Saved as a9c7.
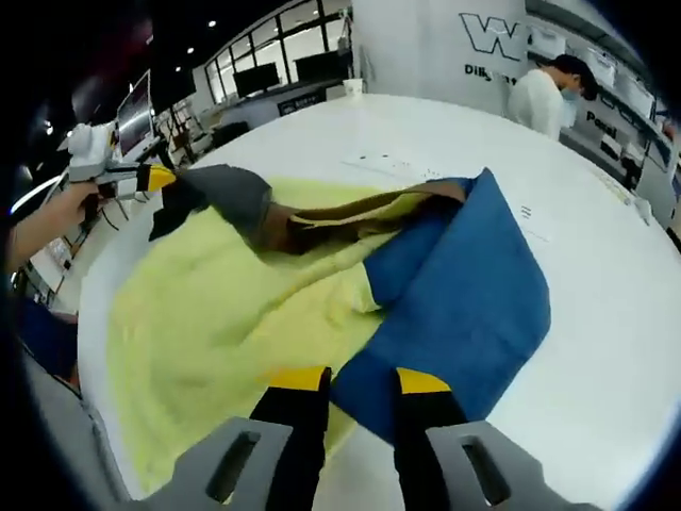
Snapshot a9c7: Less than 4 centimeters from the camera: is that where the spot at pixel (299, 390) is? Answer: No.
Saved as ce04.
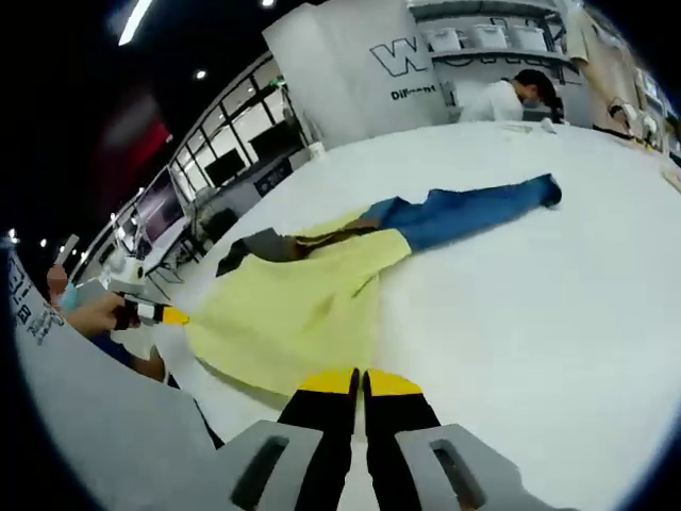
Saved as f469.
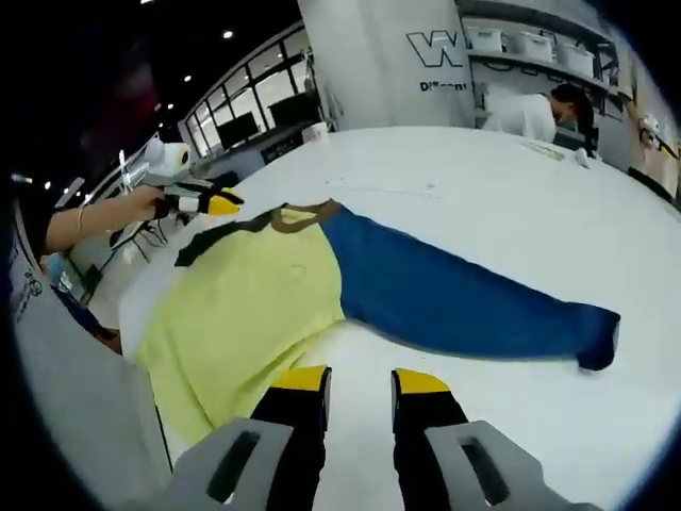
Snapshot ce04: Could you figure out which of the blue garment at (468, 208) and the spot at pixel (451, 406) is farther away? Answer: The blue garment at (468, 208).
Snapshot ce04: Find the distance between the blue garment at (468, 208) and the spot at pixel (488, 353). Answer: 20.9 centimeters.
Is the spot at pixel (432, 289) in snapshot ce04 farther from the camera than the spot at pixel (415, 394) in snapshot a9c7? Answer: Yes.
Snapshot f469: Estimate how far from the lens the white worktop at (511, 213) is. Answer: 27.8 centimeters.
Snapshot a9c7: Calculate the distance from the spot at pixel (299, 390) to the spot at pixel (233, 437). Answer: 3.7 centimeters.
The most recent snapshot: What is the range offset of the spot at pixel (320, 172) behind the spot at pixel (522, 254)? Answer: 33.7 centimeters.
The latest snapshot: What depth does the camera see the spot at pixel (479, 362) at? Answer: 15.5 centimeters.
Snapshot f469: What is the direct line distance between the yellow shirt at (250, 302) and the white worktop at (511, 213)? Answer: 39.4 centimeters.
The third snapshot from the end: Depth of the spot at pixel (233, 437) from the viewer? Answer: 4.5 centimeters.
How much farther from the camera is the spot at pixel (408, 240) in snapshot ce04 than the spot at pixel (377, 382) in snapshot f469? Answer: 11.4 centimeters.
